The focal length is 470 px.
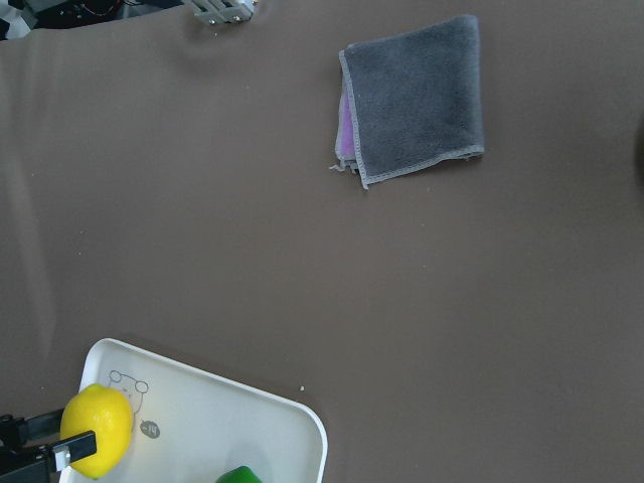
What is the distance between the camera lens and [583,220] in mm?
345

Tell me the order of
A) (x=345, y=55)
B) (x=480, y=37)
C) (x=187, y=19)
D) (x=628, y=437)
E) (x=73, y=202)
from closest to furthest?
1. (x=628, y=437)
2. (x=480, y=37)
3. (x=345, y=55)
4. (x=187, y=19)
5. (x=73, y=202)

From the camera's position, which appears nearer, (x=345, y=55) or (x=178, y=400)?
(x=345, y=55)

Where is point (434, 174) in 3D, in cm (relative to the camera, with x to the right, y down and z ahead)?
(9.5, -5.6, 39.9)

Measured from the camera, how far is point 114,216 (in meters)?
0.560

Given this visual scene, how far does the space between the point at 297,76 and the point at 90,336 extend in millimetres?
383

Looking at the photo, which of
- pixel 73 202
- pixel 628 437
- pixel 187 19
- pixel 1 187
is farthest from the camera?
pixel 1 187

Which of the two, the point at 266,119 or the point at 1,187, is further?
the point at 1,187

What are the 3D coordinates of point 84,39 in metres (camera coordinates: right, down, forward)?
(-0.328, -0.275, 0.636)

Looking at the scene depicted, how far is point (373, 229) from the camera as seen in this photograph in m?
0.415

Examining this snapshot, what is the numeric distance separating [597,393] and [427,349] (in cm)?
12.2

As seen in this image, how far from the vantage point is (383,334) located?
1.306 feet

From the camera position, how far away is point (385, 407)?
388 millimetres

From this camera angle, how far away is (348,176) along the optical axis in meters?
0.433

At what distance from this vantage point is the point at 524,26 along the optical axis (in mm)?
383

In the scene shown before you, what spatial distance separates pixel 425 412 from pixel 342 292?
0.396ft

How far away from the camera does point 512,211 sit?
1.206 feet

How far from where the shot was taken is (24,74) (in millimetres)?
686

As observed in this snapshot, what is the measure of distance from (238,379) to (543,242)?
301mm

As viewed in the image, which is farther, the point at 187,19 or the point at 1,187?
the point at 1,187

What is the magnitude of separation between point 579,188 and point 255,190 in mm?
291

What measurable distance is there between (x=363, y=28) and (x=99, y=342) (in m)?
0.439

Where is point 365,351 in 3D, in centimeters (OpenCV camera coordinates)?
(3.7, 9.7, 40.3)
